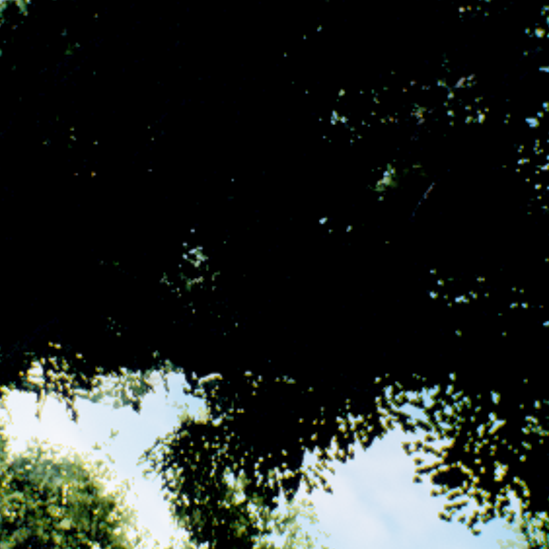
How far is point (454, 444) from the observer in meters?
19.2

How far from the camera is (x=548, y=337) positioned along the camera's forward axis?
61.4 feet

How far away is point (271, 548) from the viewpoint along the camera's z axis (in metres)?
40.6

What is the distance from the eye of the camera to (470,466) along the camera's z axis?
61.3 ft

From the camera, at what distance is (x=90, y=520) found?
70.2 m

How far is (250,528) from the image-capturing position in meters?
39.0

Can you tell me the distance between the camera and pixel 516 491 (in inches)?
703

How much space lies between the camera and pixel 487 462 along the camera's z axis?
18.5 m
